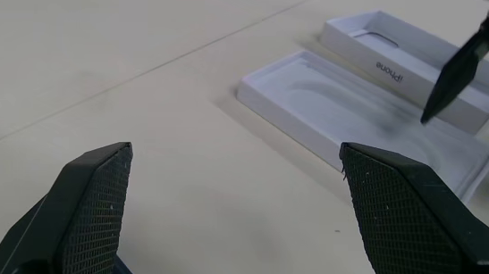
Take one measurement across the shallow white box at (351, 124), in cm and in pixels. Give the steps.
Actual size ≈ 17.7 cm
Endpoints: (252, 73), (475, 188)
Apparent size = √((475 − 252)² + (188 − 73)²) = 251 px
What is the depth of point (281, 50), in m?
0.356
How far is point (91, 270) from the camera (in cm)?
7.0
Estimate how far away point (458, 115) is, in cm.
28.4
